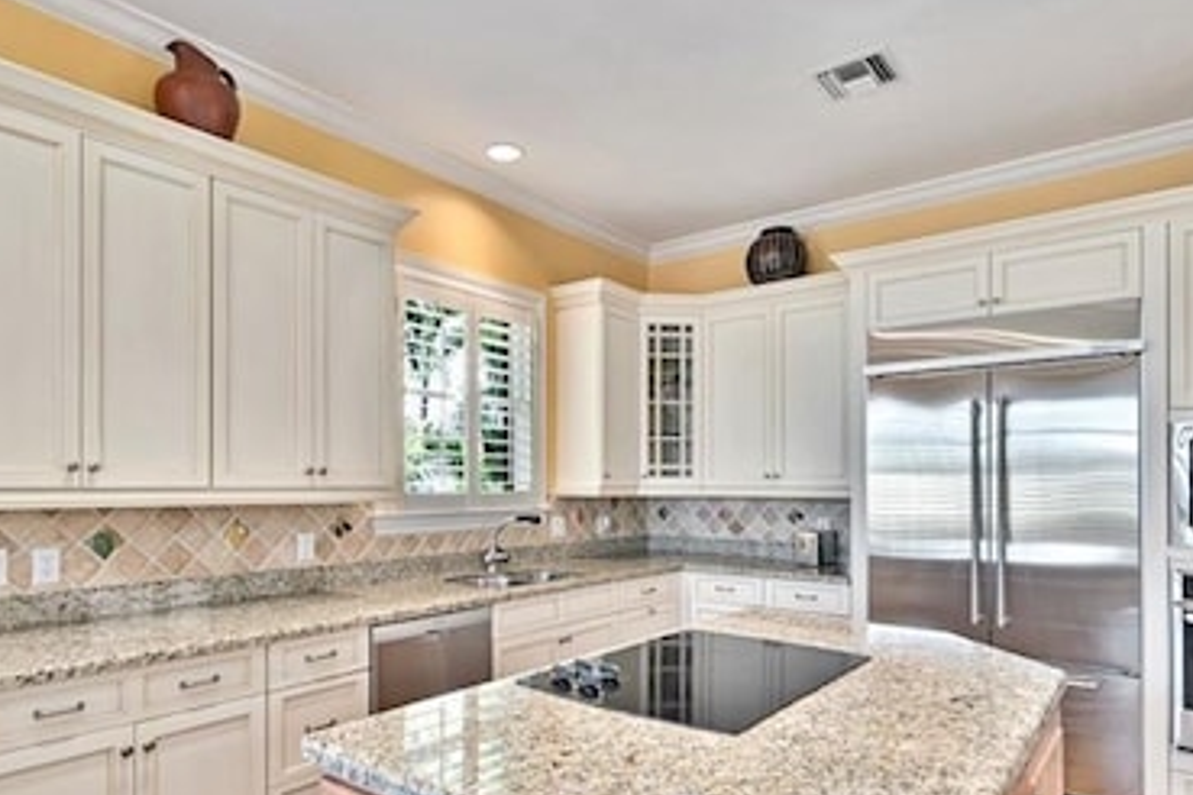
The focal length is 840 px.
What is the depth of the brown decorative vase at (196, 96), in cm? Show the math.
Opposite edges: (155, 83), (241, 114)
Real size ~ 29.7 cm
Size in pixels = sqrt((241 - 155)**2 + (114 - 83)**2) = 91 px
Distance = focal length * real size / size in pixels = 840 * 29.7 / 91 = 274.2 cm
